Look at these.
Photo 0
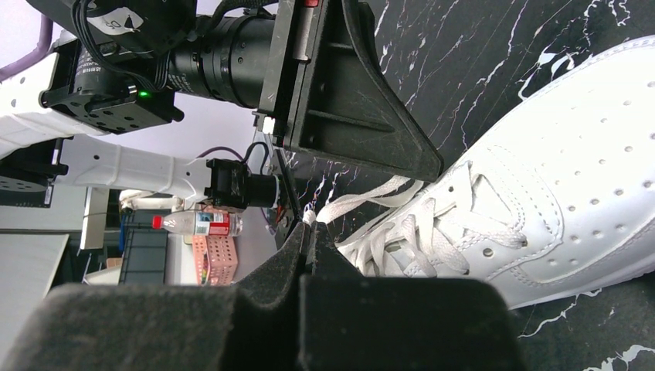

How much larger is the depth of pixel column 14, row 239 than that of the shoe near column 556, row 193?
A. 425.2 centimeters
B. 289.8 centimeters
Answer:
B.
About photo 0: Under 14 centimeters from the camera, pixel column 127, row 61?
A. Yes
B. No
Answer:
B.
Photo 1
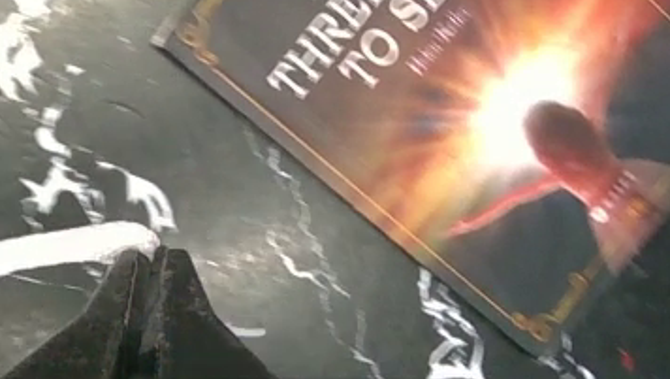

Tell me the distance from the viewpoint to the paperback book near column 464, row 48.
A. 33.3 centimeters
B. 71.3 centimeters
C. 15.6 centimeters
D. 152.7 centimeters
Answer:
A.
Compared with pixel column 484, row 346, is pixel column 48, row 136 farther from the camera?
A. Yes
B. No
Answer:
B.
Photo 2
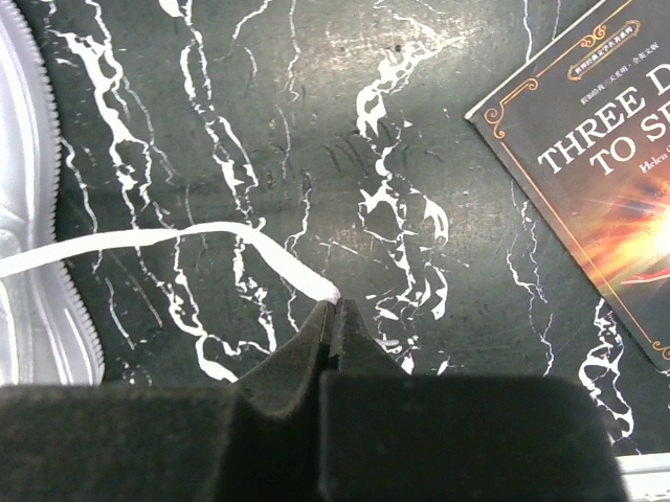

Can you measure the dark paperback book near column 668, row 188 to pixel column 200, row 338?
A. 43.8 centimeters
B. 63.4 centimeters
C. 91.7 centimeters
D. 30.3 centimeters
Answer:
D.
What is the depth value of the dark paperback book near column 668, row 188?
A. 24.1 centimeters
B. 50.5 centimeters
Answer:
A.
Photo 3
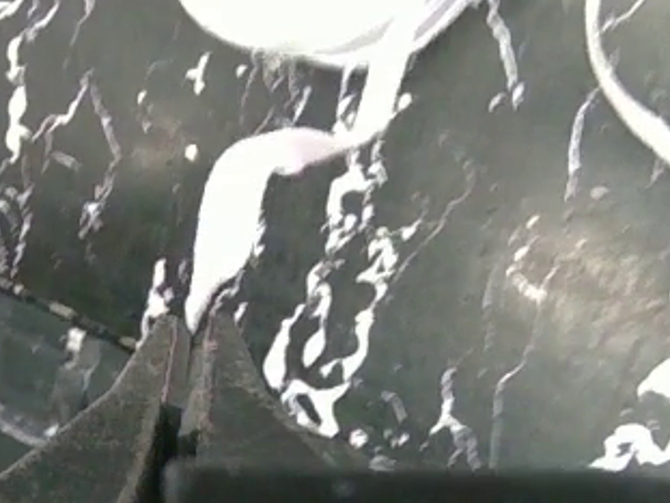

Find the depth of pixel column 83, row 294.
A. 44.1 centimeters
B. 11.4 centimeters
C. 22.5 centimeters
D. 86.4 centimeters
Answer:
A.
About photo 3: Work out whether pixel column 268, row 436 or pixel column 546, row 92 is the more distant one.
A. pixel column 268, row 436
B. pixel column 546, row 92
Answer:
B.
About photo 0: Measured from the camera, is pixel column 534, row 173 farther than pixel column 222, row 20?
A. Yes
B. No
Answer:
B.
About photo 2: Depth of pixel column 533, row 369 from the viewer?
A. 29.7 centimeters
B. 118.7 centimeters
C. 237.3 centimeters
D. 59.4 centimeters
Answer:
A.
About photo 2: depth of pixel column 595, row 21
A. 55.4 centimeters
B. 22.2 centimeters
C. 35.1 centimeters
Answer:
B.
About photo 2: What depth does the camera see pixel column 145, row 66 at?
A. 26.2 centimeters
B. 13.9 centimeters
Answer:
A.
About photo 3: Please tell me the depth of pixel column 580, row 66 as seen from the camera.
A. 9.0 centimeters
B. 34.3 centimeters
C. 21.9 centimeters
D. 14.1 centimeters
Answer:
B.
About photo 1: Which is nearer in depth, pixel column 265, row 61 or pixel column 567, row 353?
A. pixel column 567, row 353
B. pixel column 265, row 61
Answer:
B.
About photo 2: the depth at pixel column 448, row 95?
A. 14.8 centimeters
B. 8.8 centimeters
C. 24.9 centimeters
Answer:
C.
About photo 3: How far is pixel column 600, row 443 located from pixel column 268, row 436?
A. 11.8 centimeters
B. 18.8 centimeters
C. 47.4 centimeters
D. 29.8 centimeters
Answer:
D.
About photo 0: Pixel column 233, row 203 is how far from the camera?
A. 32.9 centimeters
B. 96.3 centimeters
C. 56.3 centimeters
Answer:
C.
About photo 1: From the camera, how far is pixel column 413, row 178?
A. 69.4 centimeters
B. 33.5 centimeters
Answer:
B.
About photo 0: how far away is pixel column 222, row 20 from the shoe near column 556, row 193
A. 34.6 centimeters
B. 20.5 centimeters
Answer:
B.
